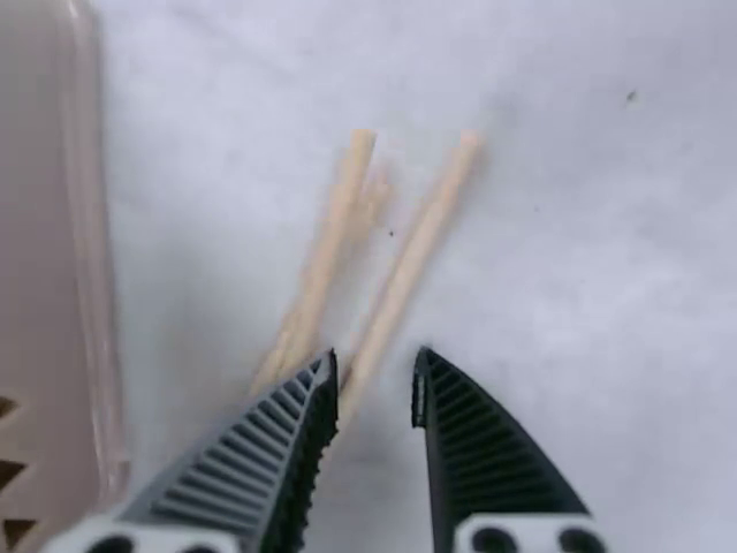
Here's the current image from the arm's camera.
What's the camera depth reading for point (221,229)? A rough figure will do. Write numbers in words.
one hundred twenty-eight millimetres
What's the camera depth reading for point (716,53)? A rough figure will do. Write numbers in words.
one hundred one millimetres
What's the camera depth reading for point (608,375)? A rough figure will do. Write numbers in words.
one hundred twenty-four millimetres
What's the camera depth reading for point (268,75)? A rough figure will do. Write numbers in words.
one hundred fifteen millimetres
